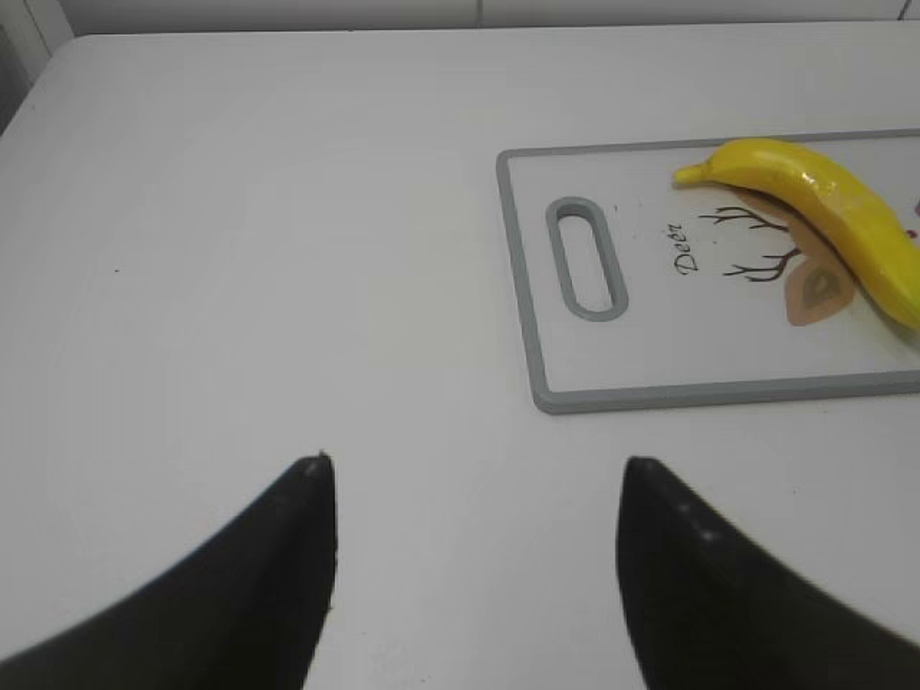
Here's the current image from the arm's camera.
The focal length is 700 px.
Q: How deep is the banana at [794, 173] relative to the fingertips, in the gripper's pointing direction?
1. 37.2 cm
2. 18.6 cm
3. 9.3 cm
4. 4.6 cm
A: 1
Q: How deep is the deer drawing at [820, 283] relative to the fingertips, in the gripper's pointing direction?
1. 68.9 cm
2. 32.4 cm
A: 2
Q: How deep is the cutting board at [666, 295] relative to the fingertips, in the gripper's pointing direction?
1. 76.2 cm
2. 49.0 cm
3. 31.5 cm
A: 3
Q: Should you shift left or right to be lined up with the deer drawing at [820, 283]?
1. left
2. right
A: 2
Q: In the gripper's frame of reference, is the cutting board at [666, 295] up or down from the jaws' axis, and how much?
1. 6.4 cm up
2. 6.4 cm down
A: 2
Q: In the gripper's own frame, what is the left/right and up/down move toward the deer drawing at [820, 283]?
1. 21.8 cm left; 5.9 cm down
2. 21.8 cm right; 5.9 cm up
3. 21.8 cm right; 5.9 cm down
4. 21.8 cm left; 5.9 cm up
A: 3
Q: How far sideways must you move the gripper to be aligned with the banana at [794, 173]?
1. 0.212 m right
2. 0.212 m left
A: 1
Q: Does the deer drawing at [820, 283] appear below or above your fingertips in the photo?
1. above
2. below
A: 1
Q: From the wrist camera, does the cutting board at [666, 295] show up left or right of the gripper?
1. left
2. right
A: 2
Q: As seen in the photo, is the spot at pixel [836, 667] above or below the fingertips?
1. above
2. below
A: 2
